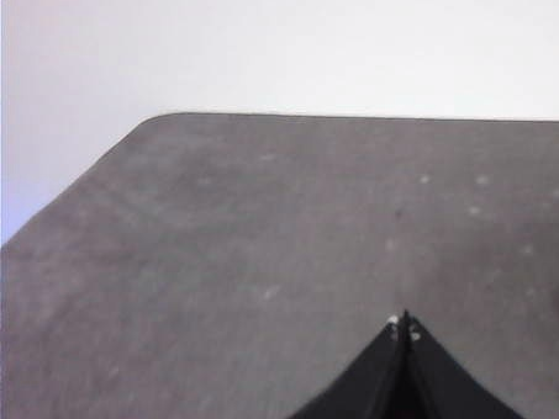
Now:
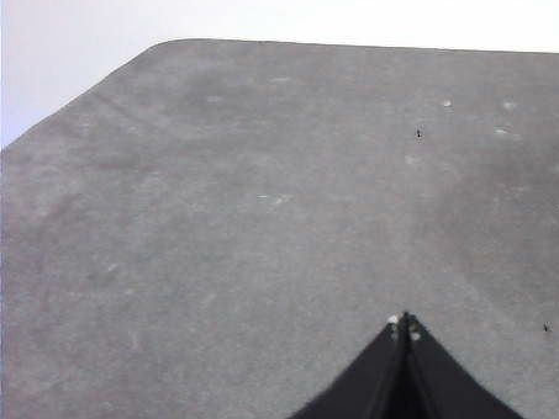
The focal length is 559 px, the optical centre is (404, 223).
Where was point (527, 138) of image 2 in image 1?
[499, 217]
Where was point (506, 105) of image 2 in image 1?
[480, 180]
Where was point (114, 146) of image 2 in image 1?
[111, 237]
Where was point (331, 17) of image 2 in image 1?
[314, 91]
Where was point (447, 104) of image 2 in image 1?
[425, 180]
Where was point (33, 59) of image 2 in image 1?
[27, 132]
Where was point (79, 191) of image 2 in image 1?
[80, 289]
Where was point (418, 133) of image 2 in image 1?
[398, 214]
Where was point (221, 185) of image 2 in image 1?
[214, 278]
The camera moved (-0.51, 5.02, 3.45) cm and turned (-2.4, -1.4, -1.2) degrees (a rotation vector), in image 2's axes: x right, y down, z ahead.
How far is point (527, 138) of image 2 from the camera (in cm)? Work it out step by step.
In image 1: (499, 217)
Lens distortion: small
With the camera's turn undone = (499, 217) rotated by (2.4, 1.4, 1.2) degrees = (514, 196)
Shift in y = 196 - 138 = 58 px
Pixels from centre = 196 - 223 = -27 px
Depth = (focal length * move down - pixels from centre * move ahead) / shift = (559 * 5.02 - (-27) * 3.45) / 58 = (2806.18 - (-93.15)) / 58 = 2899.33 / 58 = 50.0 cm
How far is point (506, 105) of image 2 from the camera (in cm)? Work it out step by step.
In image 1: (480, 180)
Lens distortion: small
With the camera's turn undone = (480, 180) rotated by (2.4, 1.4, 1.2) degrees = (495, 158)
Shift in y = 158 - 105 = 53 px
Pixels from centre = 158 - 223 = -65 px
Depth = (focal length * move down - pixels from centre * move ahead) / shift = (559 * 5.02 - (-65) * 3.45) / 53 = (2806.18 - (-224.25)) / 53 = 3030.43 / 53 = 57.2 cm
